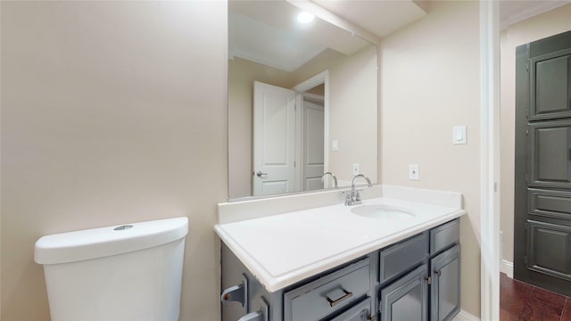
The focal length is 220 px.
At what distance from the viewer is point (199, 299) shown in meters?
1.02

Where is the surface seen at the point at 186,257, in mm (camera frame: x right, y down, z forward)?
(-452, 440, 992)

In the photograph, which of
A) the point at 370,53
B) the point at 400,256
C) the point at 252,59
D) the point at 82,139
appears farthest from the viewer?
the point at 370,53

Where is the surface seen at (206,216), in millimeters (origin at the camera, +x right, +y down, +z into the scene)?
(-376, 266, 1041)

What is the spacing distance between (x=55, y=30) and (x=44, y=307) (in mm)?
976

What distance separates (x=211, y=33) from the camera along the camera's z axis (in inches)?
41.4

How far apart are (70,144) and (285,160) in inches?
39.5

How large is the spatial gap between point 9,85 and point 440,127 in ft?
6.91

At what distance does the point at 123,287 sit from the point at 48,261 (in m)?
0.22

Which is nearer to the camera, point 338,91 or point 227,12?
point 227,12

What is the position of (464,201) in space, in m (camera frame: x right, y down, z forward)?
(1.14, 0.27, 1.40)

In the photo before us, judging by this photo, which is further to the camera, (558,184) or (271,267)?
(558,184)

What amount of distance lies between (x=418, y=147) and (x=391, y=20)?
957 millimetres

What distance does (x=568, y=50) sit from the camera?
5.42 ft

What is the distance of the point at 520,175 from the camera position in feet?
6.23

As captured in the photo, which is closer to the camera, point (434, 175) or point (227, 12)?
point (227, 12)

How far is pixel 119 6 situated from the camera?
34.2 inches

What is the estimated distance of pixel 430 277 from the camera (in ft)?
3.75

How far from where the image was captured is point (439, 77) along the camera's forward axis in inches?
58.7

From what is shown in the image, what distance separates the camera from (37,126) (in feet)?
2.46

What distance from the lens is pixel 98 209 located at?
2.74 ft

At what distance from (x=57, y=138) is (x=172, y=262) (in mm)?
607

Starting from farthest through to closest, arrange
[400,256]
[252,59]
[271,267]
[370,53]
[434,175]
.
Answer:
[370,53]
[434,175]
[252,59]
[400,256]
[271,267]
